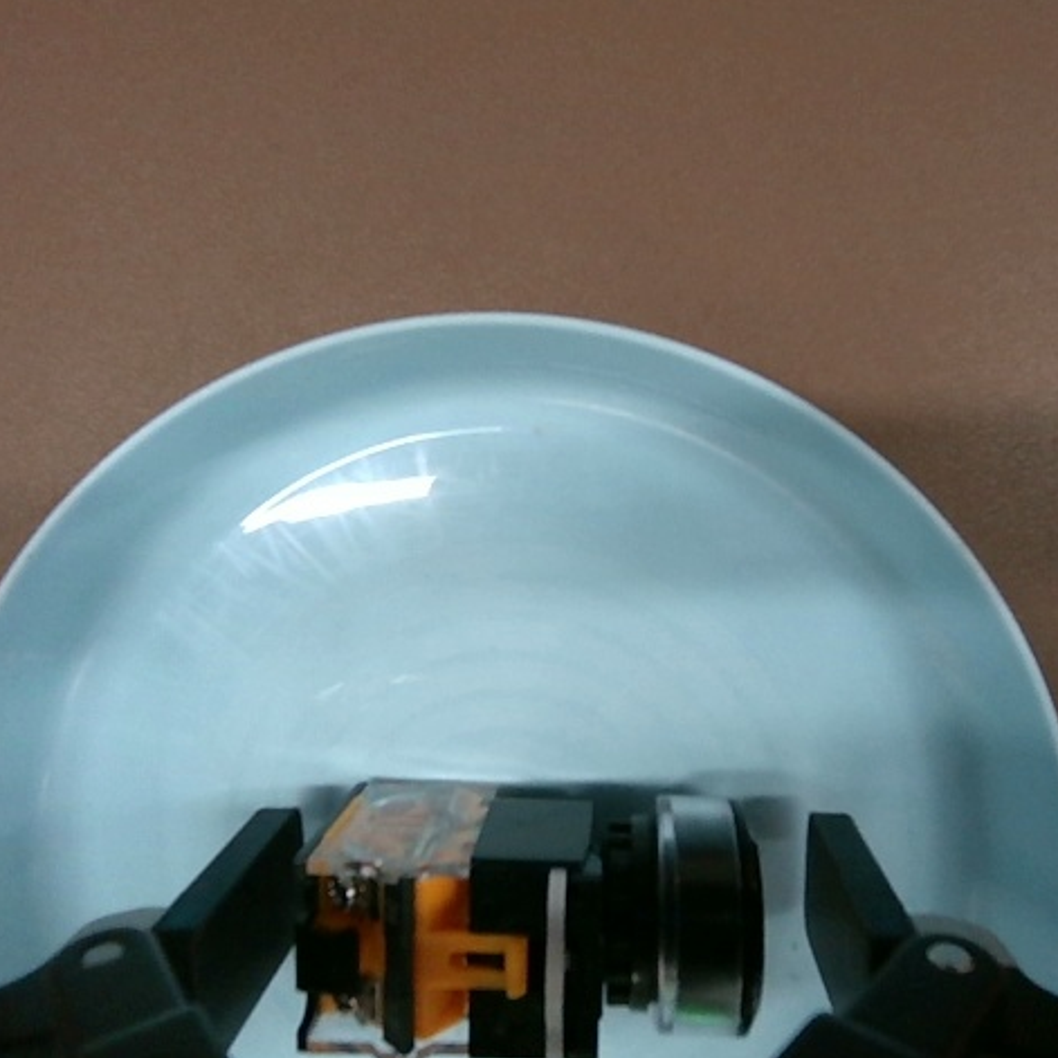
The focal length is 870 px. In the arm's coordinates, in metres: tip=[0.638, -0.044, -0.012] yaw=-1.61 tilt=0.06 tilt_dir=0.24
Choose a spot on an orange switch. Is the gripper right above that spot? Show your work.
Orange switch: pixel (522, 926)
Going straight down, the gripper lands at: (554, 862)
Offset right in the image ≈ 0.000 m
Offset up in the image ≈ 0.009 m (measured in the arm's xy plane; from this camera angle, the point appears below the landing spot)
Image right, in the arm's axes = (cos(yaw), sin(yaw)) = (cos(-1.61), sin(-1.61)) = (-0.039, -0.999)
Image up, in the arm's axes = (-sin(yaw), cos(yaw)) = (0.999, -0.039)
Move = offset right × image right + offset up × image up = 0.000 × (-0.039, -0.999) + 0.009 × (0.999, -0.039) = (0.009, 0.000) m
Target = tip + move = (0.638, -0.044) + (0.009, 0.000) = (0.647, -0.044) m
Distance to move = √(0.009² + 0.000²) = 0.009 m
Lined up (within 0.02 m)? 0.009 < 0.02, so yes
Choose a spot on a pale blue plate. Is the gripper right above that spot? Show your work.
Pale blue plate: pixel (513, 546)
Going straight down, the gripper lands at: (554, 862)
Offset right in the image ≈ -0.004 m
Offset up in the image ≈ 0.061 m
Image right, in the arm's axes = (cos(yaw), sin(yaw)) = (cos(-1.61), sin(-1.61)) = (-0.039, -0.999)
Image up, in the arm's axes = (-sin(yaw), cos(yaw)) = (0.999, -0.039)
Move = offset right × image right + offset up × image up = -0.004 × (-0.039, -0.999) + 0.061 × (0.999, -0.039) = (0.061, 0.002) m
Target = tip + move = (0.638, -0.044) + (0.061, 0.002) = (0.699, -0.042) m
Distance to move = √(0.061² + 0.002²) = 0.061 m
Lined up (within 0.02 m)? 0.061 ≥ 0.02, so no
